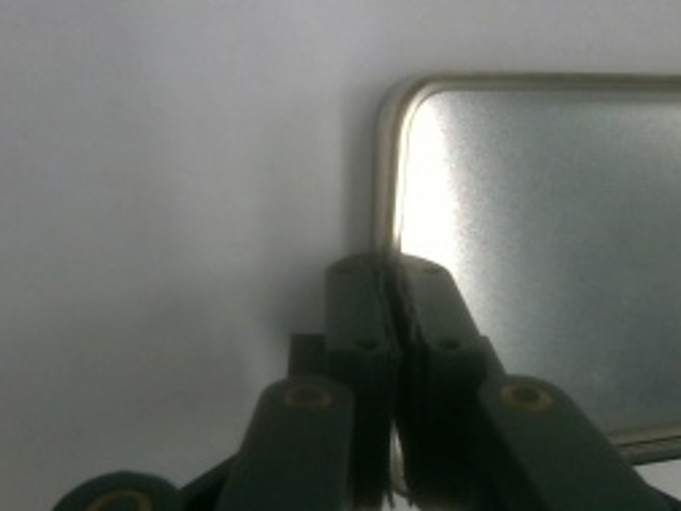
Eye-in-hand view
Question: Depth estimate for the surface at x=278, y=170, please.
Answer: 10.5cm

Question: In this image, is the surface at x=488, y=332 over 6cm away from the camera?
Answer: yes

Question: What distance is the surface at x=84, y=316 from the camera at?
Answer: 10.3cm

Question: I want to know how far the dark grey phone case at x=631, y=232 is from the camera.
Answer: 10.3cm

